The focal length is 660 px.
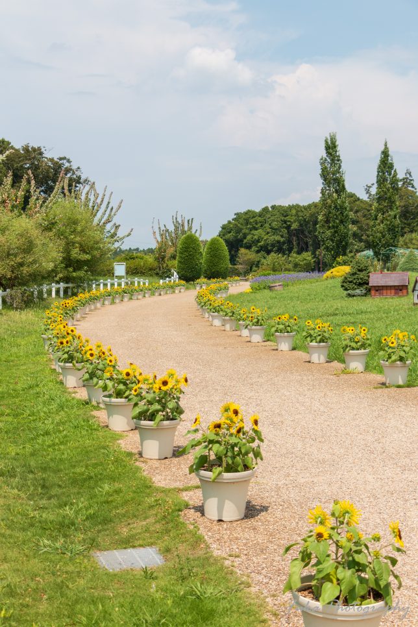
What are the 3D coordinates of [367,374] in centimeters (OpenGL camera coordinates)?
(264, -101, -1095)

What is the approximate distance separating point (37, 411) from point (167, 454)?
8.99 ft

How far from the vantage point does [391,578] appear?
3721mm

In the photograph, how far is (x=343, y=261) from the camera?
42.8m

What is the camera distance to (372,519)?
4.58m

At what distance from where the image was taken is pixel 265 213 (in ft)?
253

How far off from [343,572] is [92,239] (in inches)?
1030

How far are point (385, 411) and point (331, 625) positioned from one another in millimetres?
5522

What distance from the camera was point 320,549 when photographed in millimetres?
3045

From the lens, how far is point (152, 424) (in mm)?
6234

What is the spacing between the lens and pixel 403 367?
9719 mm

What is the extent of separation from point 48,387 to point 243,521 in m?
5.87

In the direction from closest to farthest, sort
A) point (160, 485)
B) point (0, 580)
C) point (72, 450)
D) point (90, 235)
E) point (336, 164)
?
point (0, 580) → point (160, 485) → point (72, 450) → point (90, 235) → point (336, 164)

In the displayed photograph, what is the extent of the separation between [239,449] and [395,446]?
2486mm

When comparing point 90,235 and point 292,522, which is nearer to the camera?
point 292,522

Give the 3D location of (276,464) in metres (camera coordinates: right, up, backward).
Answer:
(0.62, -1.40, -6.08)

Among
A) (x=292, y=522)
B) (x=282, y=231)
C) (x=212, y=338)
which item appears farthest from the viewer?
(x=282, y=231)

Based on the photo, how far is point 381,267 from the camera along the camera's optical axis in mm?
40344

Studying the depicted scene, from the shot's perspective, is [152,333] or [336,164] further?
[336,164]

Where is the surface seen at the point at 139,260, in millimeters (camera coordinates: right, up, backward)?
(-4978, 3774, -46781)

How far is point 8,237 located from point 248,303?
901 centimetres

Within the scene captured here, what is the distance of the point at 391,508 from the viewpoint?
4.80 m

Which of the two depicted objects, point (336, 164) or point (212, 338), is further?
point (336, 164)
